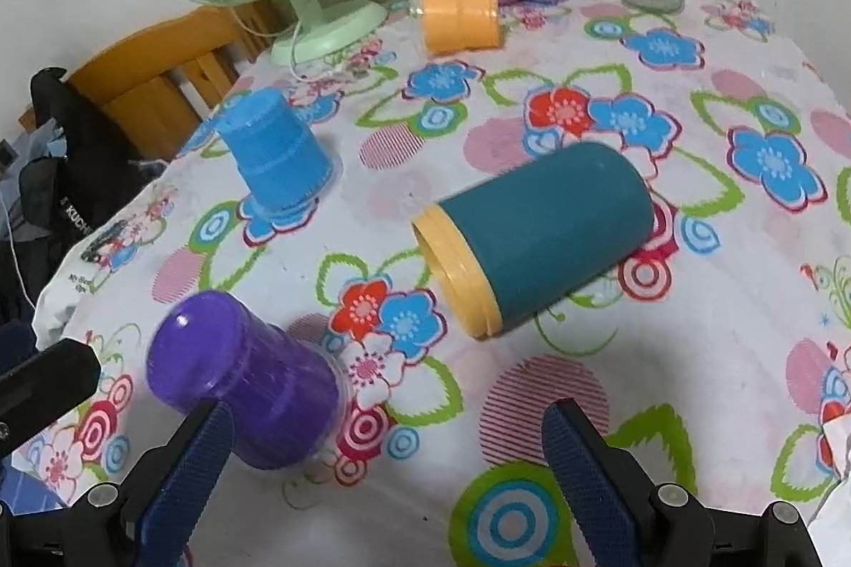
> If the orange cup near (459, 21) and the blue cup near (283, 163) traded places in a tray, with the blue cup near (283, 163) moving to where the orange cup near (459, 21) is, which way in the image would the blue cup near (283, 163) move, left or right?
right
> Stretching a string straight from the camera to each, which of the blue cup near (283, 163) or the purple plastic cup near (212, 349) needs less string?
the purple plastic cup
> If the robot collected items in top-down order as shown in the photo, which of the purple plastic cup near (212, 349) or the orange cup near (459, 21) would be collected earlier?
the orange cup
> From the camera's viewpoint, on which side of the purple plastic cup near (212, 349) is the orange cup near (459, 21) located: left or right?
right
> Which side edge, right or left, could the blue cup near (283, 163) reach only after the longer sideways trip?
right
